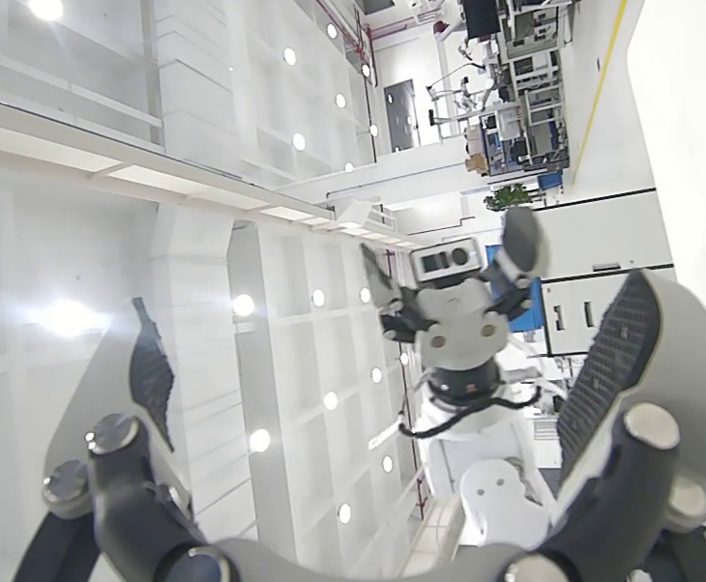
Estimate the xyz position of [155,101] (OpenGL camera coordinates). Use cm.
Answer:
(-177.7, 174.4, -407.1)

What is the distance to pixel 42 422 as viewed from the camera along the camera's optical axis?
9.965 ft

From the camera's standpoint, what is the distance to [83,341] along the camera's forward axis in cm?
336.2

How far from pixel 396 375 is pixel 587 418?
7999 millimetres

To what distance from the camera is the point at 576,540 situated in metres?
0.076

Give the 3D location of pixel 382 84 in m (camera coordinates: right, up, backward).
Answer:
(0.572, 3.553, -7.699)

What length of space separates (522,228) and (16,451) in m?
3.589

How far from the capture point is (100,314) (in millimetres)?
3540

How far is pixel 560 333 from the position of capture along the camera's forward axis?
2462 millimetres

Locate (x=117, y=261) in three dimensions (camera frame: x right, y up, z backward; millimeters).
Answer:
(-1914, 252, -3744)

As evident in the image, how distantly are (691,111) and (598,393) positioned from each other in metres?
0.528

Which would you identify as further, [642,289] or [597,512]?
[642,289]

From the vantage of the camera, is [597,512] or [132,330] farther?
[132,330]

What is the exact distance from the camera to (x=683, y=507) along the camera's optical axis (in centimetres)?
8.6

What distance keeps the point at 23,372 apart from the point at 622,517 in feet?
11.975

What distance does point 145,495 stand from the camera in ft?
0.292

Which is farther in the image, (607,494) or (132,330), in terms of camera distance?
(132,330)

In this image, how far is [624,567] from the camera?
0.076m

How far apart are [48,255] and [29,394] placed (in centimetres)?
97.1

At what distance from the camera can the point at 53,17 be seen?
338.0 centimetres

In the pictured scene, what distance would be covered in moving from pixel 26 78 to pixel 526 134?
220.24 inches
